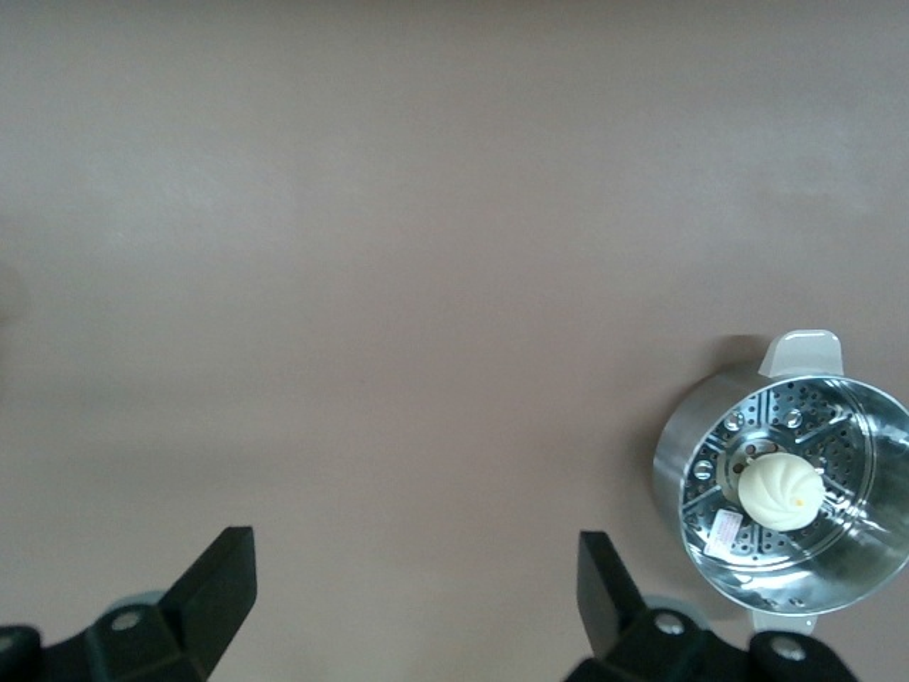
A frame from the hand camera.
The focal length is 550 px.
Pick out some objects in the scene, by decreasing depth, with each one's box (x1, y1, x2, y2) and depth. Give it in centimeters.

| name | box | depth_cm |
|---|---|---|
| metal strainer pot | [655, 331, 909, 631] | 56.9 |
| white swirl ball | [739, 453, 825, 531] | 54.2 |

